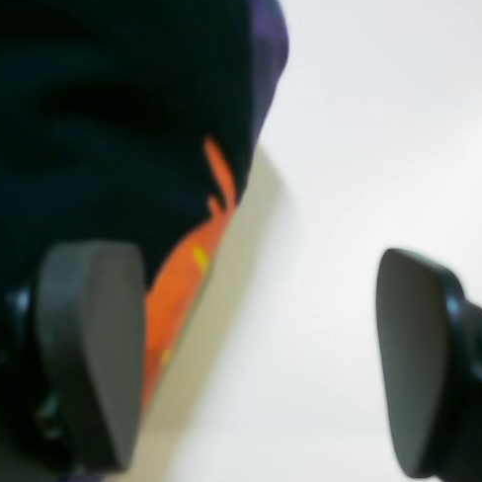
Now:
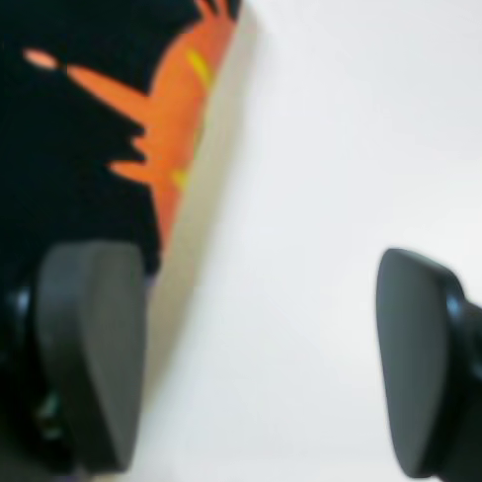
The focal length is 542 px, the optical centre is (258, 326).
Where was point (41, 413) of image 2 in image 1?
on the gripper
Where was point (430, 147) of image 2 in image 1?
[365, 133]
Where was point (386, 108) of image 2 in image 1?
[322, 97]
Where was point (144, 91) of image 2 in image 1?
moved
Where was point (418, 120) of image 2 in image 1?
[353, 108]
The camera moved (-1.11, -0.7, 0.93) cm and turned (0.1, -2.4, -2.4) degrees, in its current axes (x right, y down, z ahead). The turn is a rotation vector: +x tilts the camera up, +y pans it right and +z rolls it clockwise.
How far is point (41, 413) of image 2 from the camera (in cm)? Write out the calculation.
Same point in image 1: it moves with the camera, so can't triangulate
Estimated depth ≈ 8.5 cm
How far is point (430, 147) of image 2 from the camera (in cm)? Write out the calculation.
Same point in image 1: (365, 133)
Lens distortion: small
Without the rotation = (365, 133) rotated by (-0.1, 2.4, 2.4) degrees = (397, 137)
Parallax in x = 397 − 430 = -33 px
Pixels from centre = 397 − 258 = 139 px
Depth = (focal length × move right − pixels from centre × move ahead) ÷ parallax = (542 × (-1.11) − 139 × 0.93) ÷ (-33) = (-601.62 − 129.27) ÷ (-33) = -730.89 ÷ (-33) = 22.1 cm
